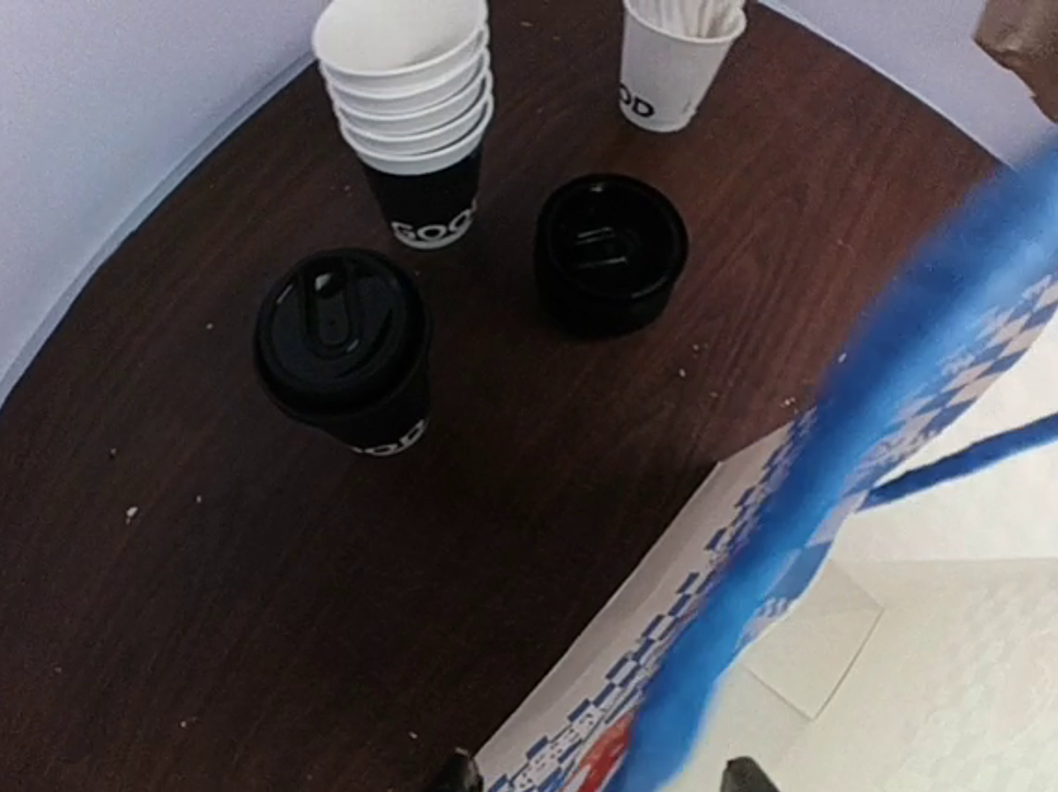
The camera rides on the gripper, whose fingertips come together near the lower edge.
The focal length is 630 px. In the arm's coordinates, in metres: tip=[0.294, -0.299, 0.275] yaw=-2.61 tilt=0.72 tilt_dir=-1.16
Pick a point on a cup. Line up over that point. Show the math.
Cup: at (342, 338)
Spot straight below the gripper: (551, 684)
Error right in the picture ~ -0.101 m
Error up in the picture ~ 0.150 m
Picture right, in the arm's axes = (cos(yaw), sin(yaw)) = (cos(-2.61), sin(-2.61)) = (-0.862, -0.507)
Picture up, in the arm's axes = (-sin(yaw), cos(yaw)) = (0.507, -0.862)
Move = error right * picture right + error up * picture up = -0.101 * (-0.862, -0.507) + 0.150 * (0.507, -0.862) = (0.163, -0.078) m
New position = tip + move = (0.294, -0.299) + (0.163, -0.078) = (0.457, -0.377) m
Length of the move = sqrt(0.163**2 + (-0.078)**2) = 0.181 m
Lined up already (within 0.02 m)? 0.181 >= 0.02, so no
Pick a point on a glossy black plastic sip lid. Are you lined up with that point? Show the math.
Glossy black plastic sip lid: at (609, 249)
Spot straight below the gripper: (551, 684)
Error right in the picture ~ 0.026 m
Error up in the picture ~ 0.251 m
Picture right, in the arm's axes = (cos(yaw), sin(yaw)) = (cos(-2.61), sin(-2.61)) = (-0.862, -0.507)
Picture up, in the arm's axes = (-sin(yaw), cos(yaw)) = (0.507, -0.862)
Move = error right * picture right + error up * picture up = 0.026 * (-0.862, -0.507) + 0.251 * (0.507, -0.862) = (0.105, -0.230) m
New position = tip + move = (0.294, -0.299) + (0.105, -0.230) = (0.399, -0.529) m
Length of the move = sqrt(0.105**2 + (-0.230)**2) = 0.253 m
Lined up (within 0.02 m)? 0.253 >= 0.02, so no
